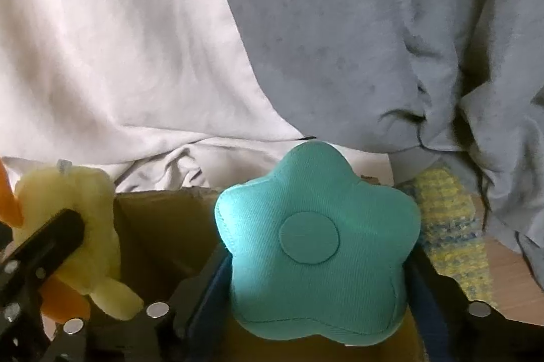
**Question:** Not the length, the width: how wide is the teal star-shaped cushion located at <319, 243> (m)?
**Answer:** 0.068 m

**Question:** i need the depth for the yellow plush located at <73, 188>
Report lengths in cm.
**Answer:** Depth: 11.4 cm.

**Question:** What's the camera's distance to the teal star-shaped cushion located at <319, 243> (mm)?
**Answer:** It's roughly 102 mm from the lens.

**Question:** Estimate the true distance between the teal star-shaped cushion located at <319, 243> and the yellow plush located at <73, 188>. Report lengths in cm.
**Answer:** It comes to 11.7 cm.

